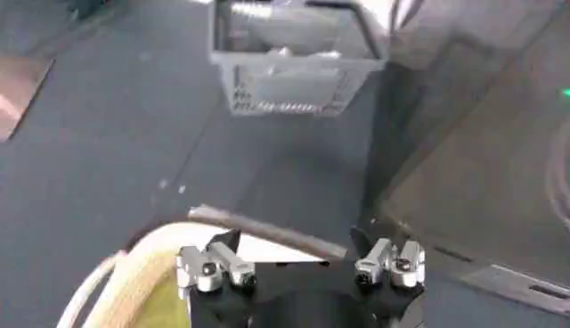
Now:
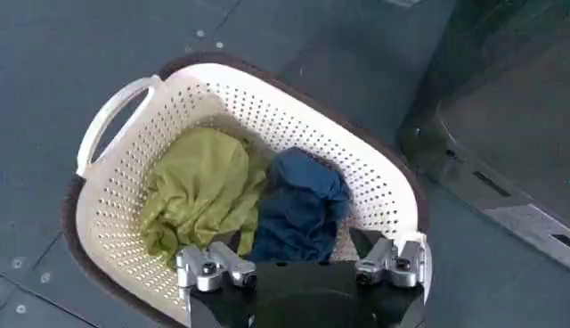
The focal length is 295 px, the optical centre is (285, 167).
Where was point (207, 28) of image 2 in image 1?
[170, 176]
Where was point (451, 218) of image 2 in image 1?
[434, 295]
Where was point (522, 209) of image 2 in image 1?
[489, 270]
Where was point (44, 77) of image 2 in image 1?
[17, 259]
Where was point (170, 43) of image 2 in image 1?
[137, 197]
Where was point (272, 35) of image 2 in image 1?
[228, 167]
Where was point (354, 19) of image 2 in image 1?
[295, 136]
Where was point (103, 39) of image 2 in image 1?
[75, 209]
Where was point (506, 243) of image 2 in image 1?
[495, 306]
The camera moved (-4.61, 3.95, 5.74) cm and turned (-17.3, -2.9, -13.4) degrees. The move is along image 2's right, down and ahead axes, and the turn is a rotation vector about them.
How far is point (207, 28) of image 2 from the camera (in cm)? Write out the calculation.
Match in image 1: (170, 176)
Lens distortion: small
With the camera's turn undone = (170, 176) rotated by (17.3, 2.9, 13.4) degrees = (193, 60)
Parallax in y = 60 - 28 = 32 px
Pixels from centre = 60 - 167 = -107 px
Depth = (focal length · move down - pixels from centre · move ahead) / parallax = (295 · 3.95 - (-107) · 5.74) / 32 = (1165.25 - (-614.18)) / 32 = 1779.43 / 32 = 55.6 cm
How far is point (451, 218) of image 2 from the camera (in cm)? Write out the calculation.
Match in image 1: (434, 295)
Lens distortion: small
With the camera's turn undone = (434, 295) rotated by (17.3, 2.9, 13.4) degrees = (416, 231)
Parallax in x = 416 - 451 = -35 px
Pixels from centre = 416 - 285 = 131 px
Depth = (focal length · move right - pixels from centre · move ahead) / parallax = (295 · (-4.61) - 131 · 5.74) / (-35) = (-1359.95 - 751.94) / (-35) = -2111.89 / (-35) = 60.3 cm
